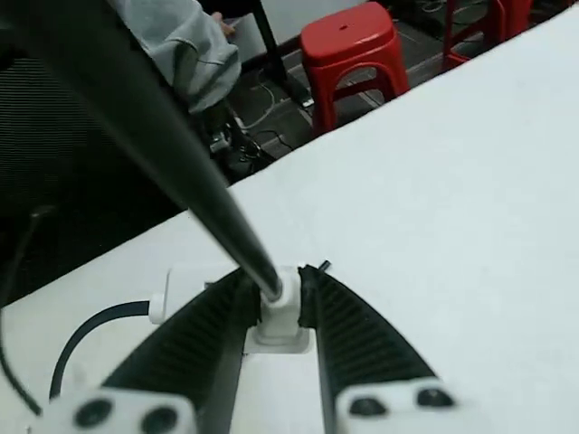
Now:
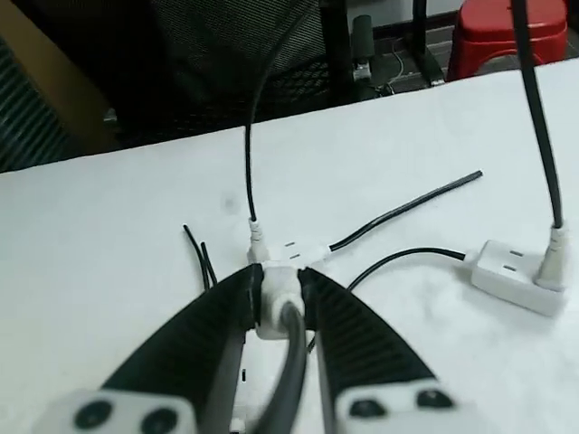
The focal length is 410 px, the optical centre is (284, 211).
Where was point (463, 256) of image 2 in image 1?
hidden
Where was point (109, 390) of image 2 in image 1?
on the gripper
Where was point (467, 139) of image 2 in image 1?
[311, 222]
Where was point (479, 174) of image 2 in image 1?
[329, 263]
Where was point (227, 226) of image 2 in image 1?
hidden
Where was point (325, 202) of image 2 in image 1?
hidden
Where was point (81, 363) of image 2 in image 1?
out of view
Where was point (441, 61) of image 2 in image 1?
[304, 82]
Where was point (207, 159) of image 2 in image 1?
[54, 321]
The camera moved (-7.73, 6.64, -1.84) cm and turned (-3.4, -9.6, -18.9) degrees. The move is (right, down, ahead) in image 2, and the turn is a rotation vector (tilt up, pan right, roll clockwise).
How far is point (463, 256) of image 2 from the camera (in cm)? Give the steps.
In image 1: hidden, so can't triangulate
Depth ≈ 26.6 cm
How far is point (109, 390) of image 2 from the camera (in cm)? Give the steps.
In image 1: it moves with the camera, so can't triangulate
Depth ≈ 7.9 cm
